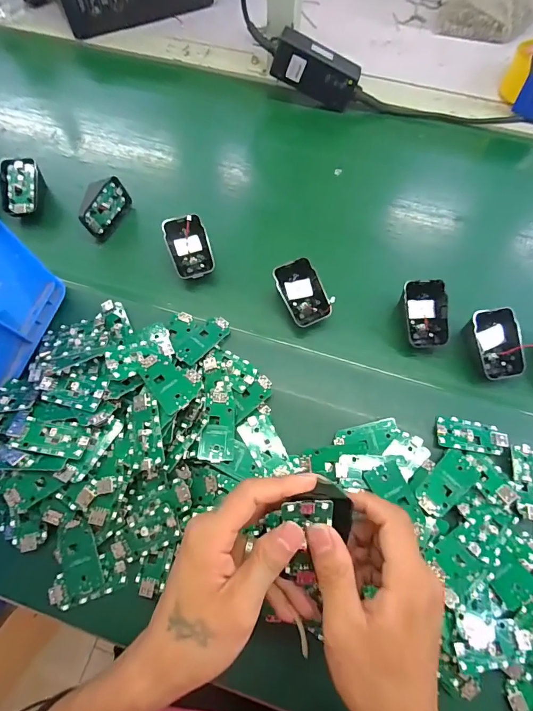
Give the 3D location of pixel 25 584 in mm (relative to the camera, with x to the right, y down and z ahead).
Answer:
(-207, 196, 328)

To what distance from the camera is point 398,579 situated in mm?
220

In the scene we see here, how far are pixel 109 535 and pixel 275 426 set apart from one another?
17.6 centimetres

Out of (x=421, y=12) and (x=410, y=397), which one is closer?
(x=410, y=397)

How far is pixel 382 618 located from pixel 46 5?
98.8 cm

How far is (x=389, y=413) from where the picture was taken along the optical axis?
0.379m

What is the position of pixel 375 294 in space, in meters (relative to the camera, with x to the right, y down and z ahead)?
(0.134, -0.076, 0.469)

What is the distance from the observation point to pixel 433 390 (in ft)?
1.282

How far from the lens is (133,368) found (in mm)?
358

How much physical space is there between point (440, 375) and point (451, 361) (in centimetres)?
2.5

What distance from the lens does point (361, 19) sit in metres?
0.632

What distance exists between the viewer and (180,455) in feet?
1.099

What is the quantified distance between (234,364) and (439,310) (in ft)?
0.732

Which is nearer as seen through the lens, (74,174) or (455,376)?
(455,376)

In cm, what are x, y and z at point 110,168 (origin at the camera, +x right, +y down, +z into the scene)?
(-20.8, -24.9, 51.0)

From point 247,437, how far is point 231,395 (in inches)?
1.75

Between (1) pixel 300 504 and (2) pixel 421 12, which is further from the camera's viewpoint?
(2) pixel 421 12

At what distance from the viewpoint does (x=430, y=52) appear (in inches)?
23.63

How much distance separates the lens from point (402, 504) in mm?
332

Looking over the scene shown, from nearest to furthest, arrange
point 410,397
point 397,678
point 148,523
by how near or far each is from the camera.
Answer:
point 397,678 < point 148,523 < point 410,397

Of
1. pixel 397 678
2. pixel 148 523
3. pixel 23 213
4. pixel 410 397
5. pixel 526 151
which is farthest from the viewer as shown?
pixel 526 151

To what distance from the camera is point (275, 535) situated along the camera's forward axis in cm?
23.4

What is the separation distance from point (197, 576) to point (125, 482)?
0.149 meters
